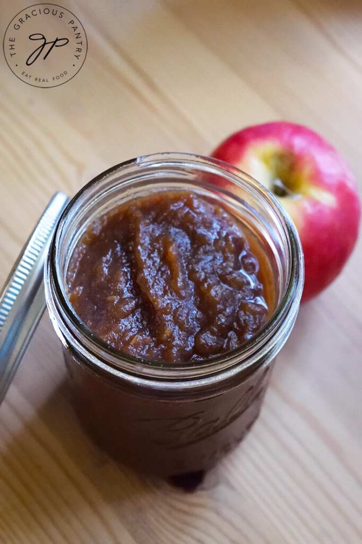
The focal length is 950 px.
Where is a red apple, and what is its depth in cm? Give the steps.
Pixel: (303, 191)
Endpoints: (261, 125), (345, 260)
Apparent size = sqrt((345 - 261)^2 + (260 - 125)^2) = 159 px
True size ≈ 6.7 cm
Distance = focal length * true size / apparent size = 950 * 6.7 / 159 = 40.0 cm
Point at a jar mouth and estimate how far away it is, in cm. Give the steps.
Pixel: (164, 367)
Endpoints: (47, 294), (301, 263)
Apparent size = sqrt((301 - 47)^2 + (294 - 263)^2) = 256 px
True size ≈ 8.6 cm
Distance = focal length * true size / apparent size = 950 * 8.6 / 256 = 31.9 cm
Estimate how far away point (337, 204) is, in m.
0.40
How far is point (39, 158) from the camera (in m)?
0.44
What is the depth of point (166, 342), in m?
0.33
